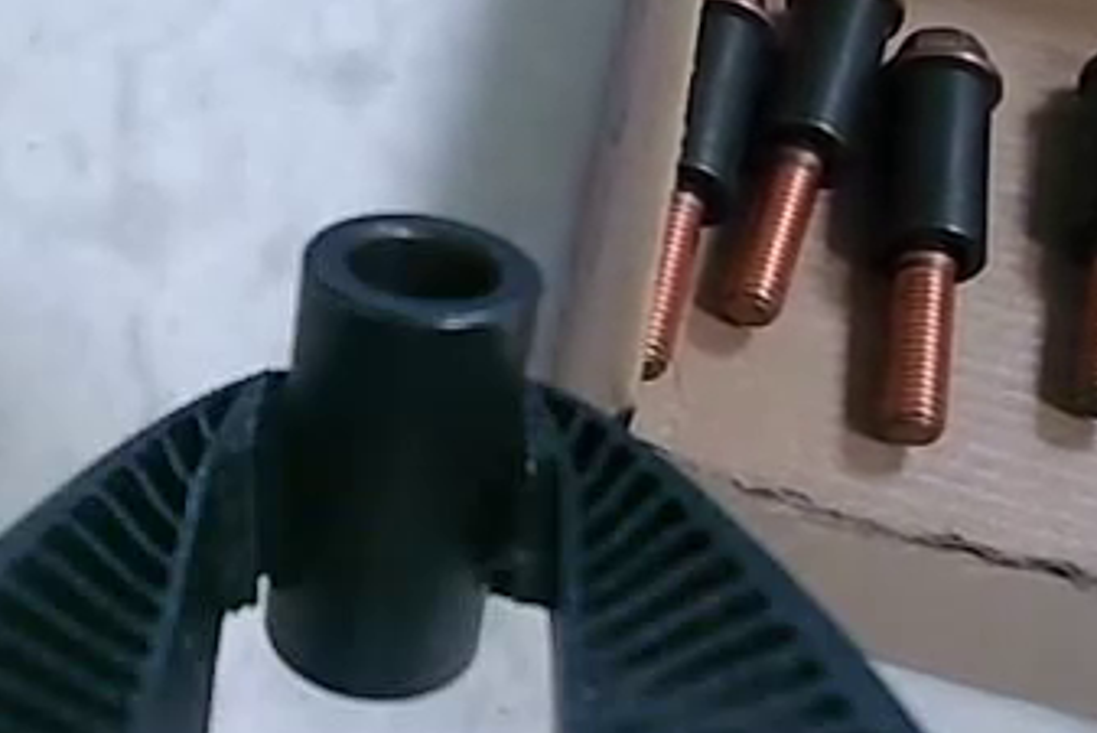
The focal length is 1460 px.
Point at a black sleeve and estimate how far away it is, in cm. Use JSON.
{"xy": [408, 425], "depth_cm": 11.8}
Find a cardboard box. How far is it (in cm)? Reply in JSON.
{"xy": [1059, 630], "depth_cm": 18.3}
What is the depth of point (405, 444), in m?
0.119
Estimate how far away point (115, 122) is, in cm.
24.0
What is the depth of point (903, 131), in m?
0.241
